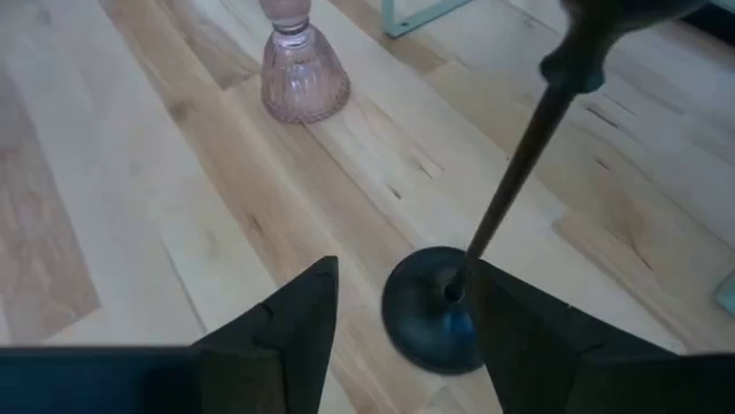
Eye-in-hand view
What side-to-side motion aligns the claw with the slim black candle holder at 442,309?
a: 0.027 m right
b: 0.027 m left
a
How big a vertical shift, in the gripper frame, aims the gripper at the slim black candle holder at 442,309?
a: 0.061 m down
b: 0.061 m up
a
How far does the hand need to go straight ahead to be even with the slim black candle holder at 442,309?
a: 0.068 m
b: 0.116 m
a
